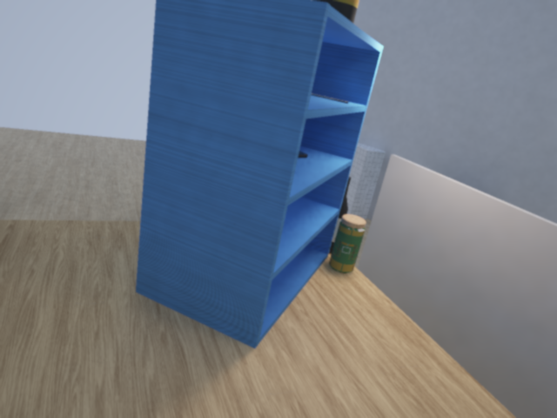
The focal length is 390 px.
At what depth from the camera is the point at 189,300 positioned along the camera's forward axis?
738 mm

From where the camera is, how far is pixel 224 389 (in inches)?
23.79

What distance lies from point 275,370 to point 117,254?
482 mm

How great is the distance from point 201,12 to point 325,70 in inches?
18.13

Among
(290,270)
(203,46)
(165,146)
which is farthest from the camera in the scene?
(290,270)

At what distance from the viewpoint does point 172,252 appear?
72.4cm

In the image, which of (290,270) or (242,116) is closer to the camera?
(242,116)

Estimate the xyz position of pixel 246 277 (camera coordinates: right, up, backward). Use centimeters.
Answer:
(-5.5, -11.9, -67.0)

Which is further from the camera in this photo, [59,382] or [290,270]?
[290,270]

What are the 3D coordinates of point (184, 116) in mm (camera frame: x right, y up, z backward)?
(-157, 154, -639)

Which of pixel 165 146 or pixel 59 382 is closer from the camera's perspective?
pixel 59 382

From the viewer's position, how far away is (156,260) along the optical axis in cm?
74.7

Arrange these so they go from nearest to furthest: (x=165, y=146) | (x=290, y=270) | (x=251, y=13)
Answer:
(x=251, y=13)
(x=165, y=146)
(x=290, y=270)

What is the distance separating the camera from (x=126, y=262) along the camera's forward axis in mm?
888

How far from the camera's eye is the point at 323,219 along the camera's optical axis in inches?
37.71

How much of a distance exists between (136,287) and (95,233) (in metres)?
0.282

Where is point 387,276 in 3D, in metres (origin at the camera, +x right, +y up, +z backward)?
(0.390, -0.241, -1.377)

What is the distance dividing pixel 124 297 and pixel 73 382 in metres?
0.219

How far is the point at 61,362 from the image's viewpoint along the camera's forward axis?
1.948ft

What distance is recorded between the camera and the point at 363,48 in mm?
909

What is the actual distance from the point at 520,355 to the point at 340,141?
68.9cm

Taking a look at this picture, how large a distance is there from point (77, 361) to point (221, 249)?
0.281m

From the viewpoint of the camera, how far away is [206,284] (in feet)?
2.330
